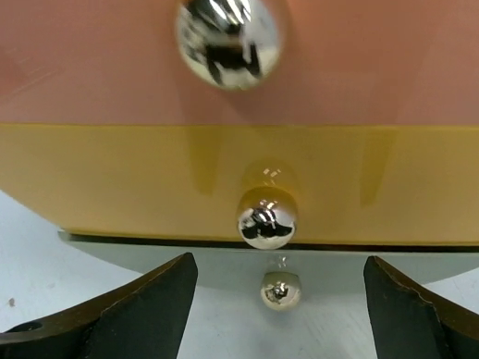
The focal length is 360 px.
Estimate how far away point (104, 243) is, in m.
0.162
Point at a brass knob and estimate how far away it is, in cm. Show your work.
Location: (231, 38)
Edge pixels: (178, 43), (283, 43)
Apparent size = 283 − 178 = 105 px
True size ≈ 2.1 cm
Distance from the camera = focal length × true size / apparent size = 360 × 2.1 / 105 = 7.2 cm
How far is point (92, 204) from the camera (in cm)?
13.6
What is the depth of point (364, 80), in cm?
8.5
